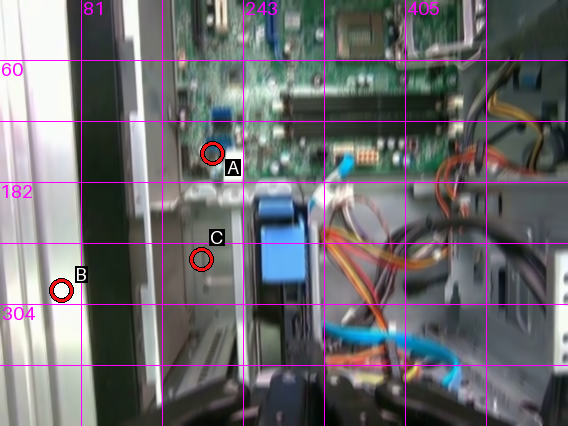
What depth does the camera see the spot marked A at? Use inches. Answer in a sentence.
The spot marked A appears at a camera distance of 11.8 inches.
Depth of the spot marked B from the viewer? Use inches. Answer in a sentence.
The spot marked B lies at roughly 12.7 inches from the camera.
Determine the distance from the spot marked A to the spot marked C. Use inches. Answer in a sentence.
The vector from the spot marked A to the spot marked C has a length of 3.8 inches.
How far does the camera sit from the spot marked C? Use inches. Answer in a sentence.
The z-distance from the camera to the spot marked C is 12.7 inches.
